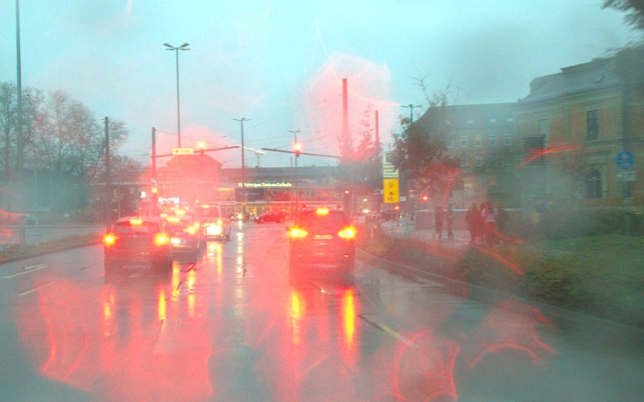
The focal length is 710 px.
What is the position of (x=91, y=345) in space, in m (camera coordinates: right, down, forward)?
(-2.76, 1.65, 8.46)

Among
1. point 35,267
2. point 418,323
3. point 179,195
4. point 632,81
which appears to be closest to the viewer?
point 632,81

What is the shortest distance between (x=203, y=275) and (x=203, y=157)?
807cm

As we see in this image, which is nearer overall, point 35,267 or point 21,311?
point 21,311

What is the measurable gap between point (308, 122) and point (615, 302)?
1777 centimetres

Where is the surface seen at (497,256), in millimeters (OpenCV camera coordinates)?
(3898, 1172, 15827)

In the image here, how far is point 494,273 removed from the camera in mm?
14517

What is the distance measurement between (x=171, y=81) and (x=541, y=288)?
41515mm

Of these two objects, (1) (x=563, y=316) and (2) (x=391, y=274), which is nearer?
(1) (x=563, y=316)

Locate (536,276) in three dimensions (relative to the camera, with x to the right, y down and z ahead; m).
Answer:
(3.78, 1.27, 12.61)

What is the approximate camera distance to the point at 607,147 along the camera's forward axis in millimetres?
22490

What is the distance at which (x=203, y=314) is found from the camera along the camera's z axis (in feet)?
165

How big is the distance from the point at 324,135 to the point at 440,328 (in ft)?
26.6

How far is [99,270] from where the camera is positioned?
1858 centimetres

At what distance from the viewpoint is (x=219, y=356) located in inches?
306

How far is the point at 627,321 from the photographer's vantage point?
9.66 meters

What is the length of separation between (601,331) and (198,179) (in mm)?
42876

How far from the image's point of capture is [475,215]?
1107 inches

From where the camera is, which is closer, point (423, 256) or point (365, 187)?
point (423, 256)

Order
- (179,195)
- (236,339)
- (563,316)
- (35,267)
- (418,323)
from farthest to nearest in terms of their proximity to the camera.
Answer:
(179,195)
(418,323)
(35,267)
(563,316)
(236,339)

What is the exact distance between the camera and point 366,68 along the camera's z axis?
2665cm

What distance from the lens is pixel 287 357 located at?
7812mm

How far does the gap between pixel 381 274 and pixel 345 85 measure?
6944mm
